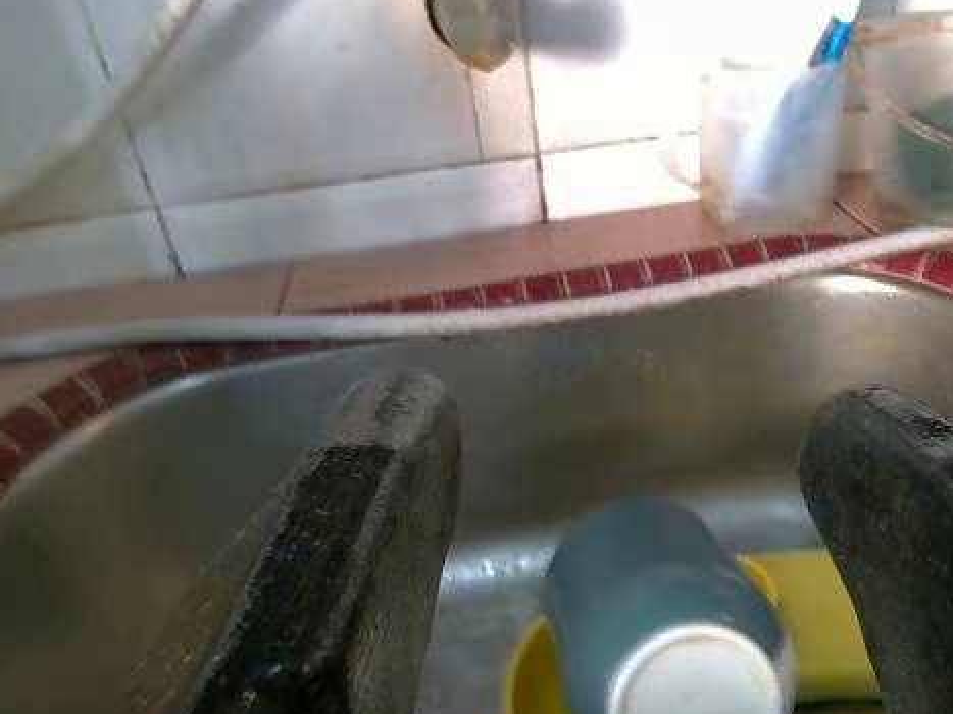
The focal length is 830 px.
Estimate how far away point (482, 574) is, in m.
0.404
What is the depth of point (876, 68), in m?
0.345
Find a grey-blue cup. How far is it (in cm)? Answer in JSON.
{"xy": [674, 645], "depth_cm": 24.9}
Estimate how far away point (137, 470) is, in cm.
32.8
